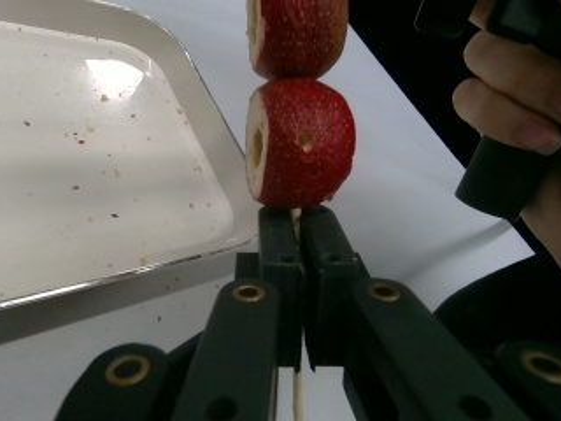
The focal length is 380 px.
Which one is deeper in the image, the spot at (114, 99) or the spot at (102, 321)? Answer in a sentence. Given the spot at (102, 321) and the spot at (114, 99), the farther one from the lens is the spot at (114, 99).
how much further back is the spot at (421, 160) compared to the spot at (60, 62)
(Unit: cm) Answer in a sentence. The camera's distance to the spot at (421, 160) is greater than its distance to the spot at (60, 62) by 20.1 cm.
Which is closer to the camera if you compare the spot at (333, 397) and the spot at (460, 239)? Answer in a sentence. Comparing how far the spot at (333, 397) and the spot at (460, 239) are from the camera, the nearer is the spot at (333, 397).
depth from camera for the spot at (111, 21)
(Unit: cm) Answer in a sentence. The camera is separated from the spot at (111, 21) by 19.8 cm.
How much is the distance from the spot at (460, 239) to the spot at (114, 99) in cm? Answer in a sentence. The direct distance between the spot at (460, 239) and the spot at (114, 99) works out to 28.2 cm.
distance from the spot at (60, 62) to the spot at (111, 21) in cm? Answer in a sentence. The spot at (60, 62) and the spot at (111, 21) are 4.2 cm apart.
